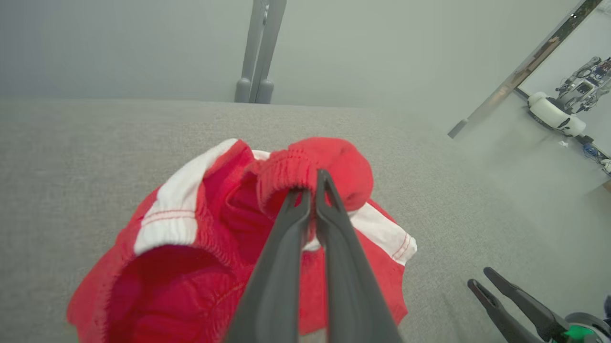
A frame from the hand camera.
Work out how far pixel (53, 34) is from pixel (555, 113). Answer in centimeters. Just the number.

358.6

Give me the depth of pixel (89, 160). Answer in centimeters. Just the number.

22.5

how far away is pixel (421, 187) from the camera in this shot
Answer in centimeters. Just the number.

37.8

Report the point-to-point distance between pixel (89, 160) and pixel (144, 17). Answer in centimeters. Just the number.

39.9

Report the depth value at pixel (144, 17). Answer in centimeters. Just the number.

46.4

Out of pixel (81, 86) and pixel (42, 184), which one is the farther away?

pixel (81, 86)

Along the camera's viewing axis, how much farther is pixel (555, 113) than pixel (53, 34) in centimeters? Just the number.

185.1

